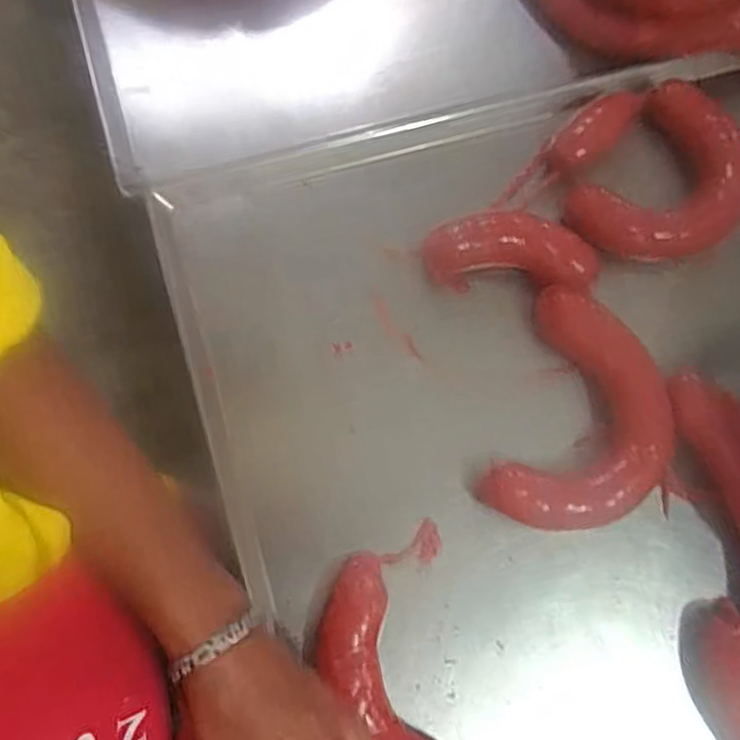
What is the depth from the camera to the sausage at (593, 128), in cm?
50.7
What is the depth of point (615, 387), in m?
0.432
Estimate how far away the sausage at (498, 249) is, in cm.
47.2
